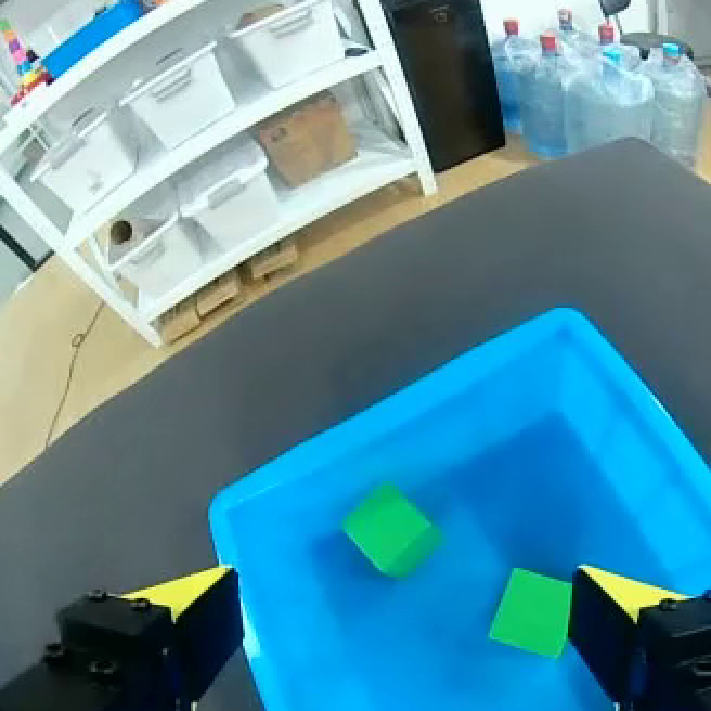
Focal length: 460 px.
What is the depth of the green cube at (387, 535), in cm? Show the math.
Real size ~ 2.9 cm
Endpoints: (366, 557), (415, 508)
Size in the image = sqrt((415 - 366)**2 + (557 - 508)**2) = 69 px
Depth = focal length * real size / size in the image = 460 * 2.9 / 69 = 19.3 cm
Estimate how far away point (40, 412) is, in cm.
149.9
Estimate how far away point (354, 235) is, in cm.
142.1
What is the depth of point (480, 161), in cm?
147.1
